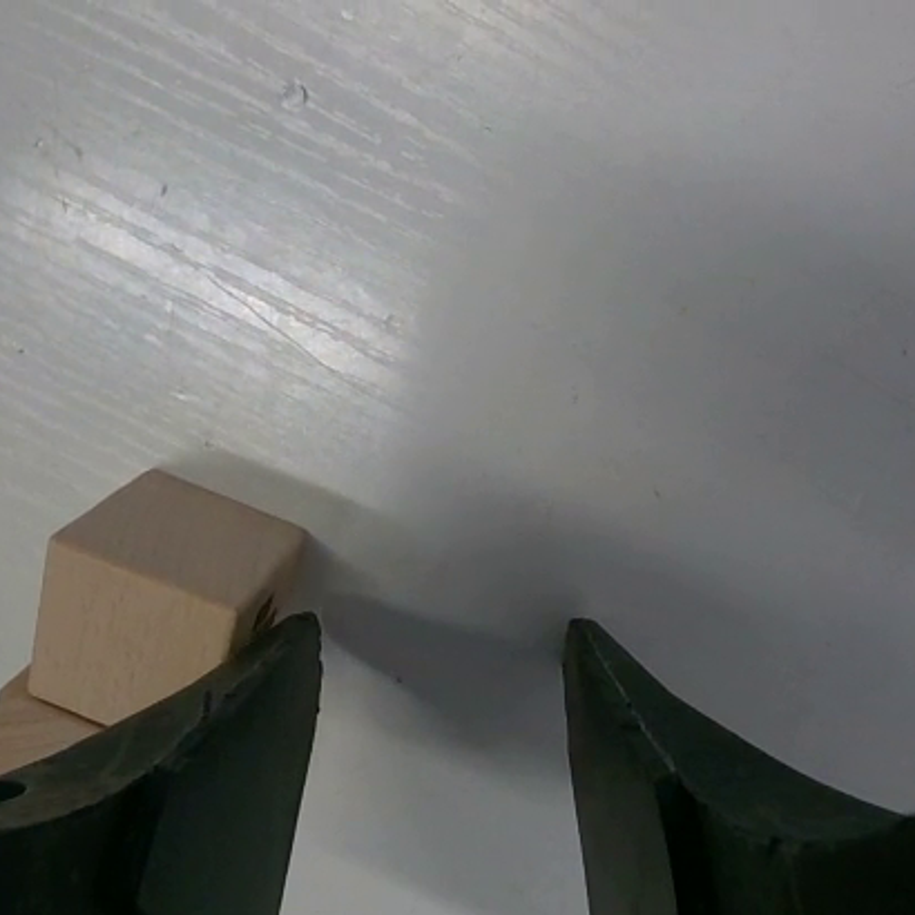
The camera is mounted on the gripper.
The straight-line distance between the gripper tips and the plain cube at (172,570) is 46 mm.
